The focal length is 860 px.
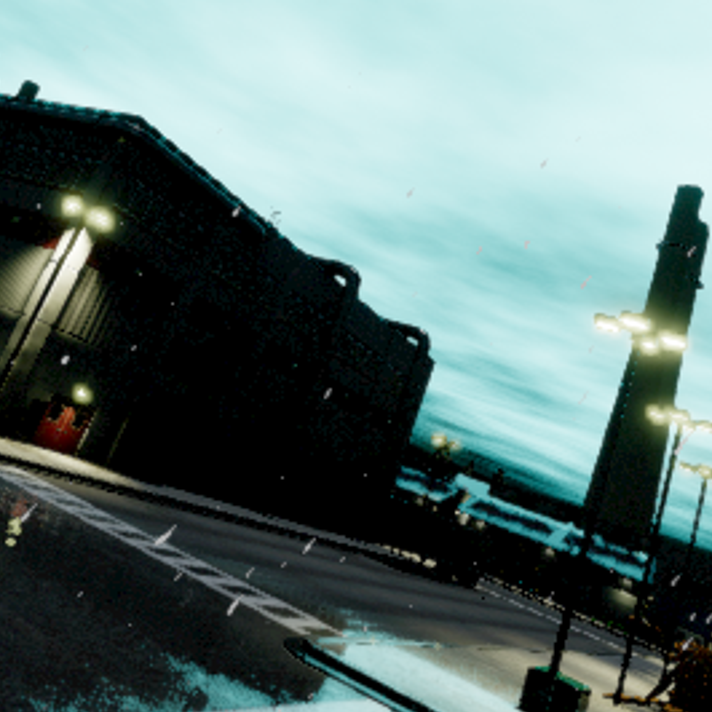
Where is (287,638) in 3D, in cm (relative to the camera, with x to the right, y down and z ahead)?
(-155, 605, 2131)

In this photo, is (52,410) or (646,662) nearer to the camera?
(52,410)

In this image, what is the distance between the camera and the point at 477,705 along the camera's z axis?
21.5 metres

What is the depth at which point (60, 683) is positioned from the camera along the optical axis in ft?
40.8

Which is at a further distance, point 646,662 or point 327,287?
point 646,662

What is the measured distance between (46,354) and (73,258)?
4316mm

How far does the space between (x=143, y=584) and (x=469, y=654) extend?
41.7ft

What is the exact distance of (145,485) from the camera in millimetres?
42396

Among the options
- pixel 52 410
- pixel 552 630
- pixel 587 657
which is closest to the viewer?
pixel 52 410

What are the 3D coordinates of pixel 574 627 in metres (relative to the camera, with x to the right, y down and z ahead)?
(17.08, 20.14, 73.58)

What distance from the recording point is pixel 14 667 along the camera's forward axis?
40.4 feet

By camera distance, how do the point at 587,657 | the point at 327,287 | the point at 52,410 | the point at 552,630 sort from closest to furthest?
the point at 52,410 → the point at 587,657 → the point at 327,287 → the point at 552,630

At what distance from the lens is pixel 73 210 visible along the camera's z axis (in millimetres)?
37155

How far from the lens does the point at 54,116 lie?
3884cm

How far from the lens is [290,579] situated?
3241 centimetres

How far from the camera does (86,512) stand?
28456mm

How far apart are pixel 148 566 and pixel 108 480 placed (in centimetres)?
1514

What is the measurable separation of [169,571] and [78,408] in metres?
19.0

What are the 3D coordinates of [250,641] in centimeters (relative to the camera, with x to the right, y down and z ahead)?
(-223, 567, 1979)

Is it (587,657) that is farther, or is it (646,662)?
(646,662)

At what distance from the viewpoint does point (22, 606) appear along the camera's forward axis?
15.3 m

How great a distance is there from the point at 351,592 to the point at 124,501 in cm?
947

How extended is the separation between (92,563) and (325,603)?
35.2 feet
